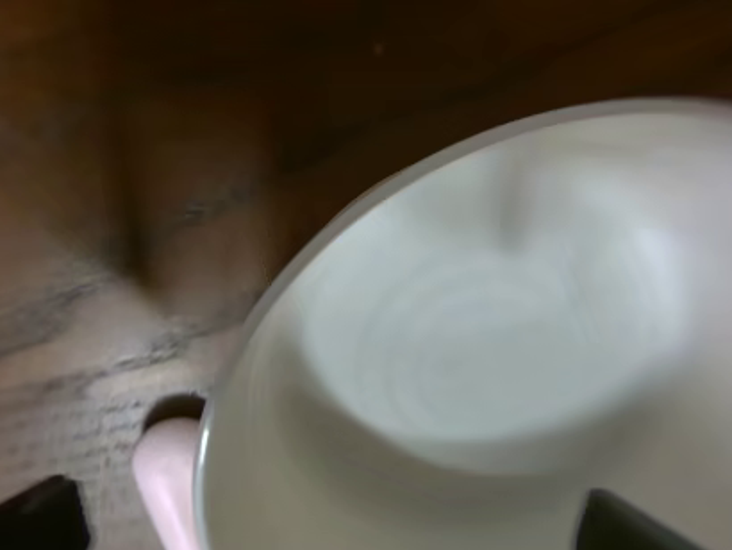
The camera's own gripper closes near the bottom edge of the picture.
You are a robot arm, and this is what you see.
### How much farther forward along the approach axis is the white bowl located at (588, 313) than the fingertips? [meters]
0.050

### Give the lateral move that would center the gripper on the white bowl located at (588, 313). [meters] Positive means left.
-0.061

